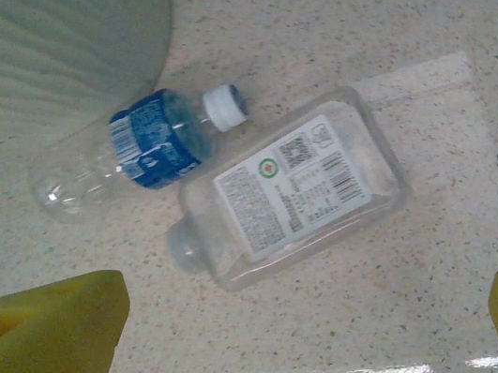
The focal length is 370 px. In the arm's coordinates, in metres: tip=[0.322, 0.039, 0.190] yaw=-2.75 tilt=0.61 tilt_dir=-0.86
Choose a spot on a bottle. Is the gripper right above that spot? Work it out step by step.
Bottle: at (274, 200)
Going straight down, the gripper lands at: (351, 236)
Offset right in the picture ≈ -0.047 m
Offset up in the picture ≈ 0.022 m
Picture right, in the arm's axes = (cos(yaw), sin(yaw)) = (cos(-2.75), sin(-2.75)) = (-0.924, -0.382)
Picture up, in the arm's axes = (-sin(yaw), cos(yaw)) = (0.382, -0.924)
Move = offset right · picture right + offset up · picture up = -0.047 · (-0.924, -0.382) + 0.022 · (0.382, -0.924) = (0.052, -0.002) m
New position = tip + move = (0.322, 0.039) + (0.052, -0.002) = (0.374, 0.037) m
Length of the move = √(0.052² + (-0.002)²) = 0.052 m
Lined up (within 0.02 m)? 0.052 ≥ 0.02, so no
